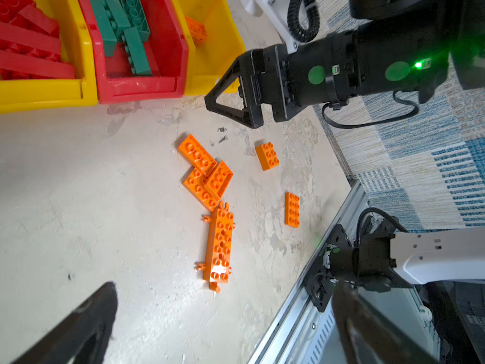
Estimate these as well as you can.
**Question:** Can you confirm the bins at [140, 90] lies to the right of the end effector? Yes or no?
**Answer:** No.

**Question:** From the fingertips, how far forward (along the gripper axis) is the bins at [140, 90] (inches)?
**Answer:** 9.6 in.

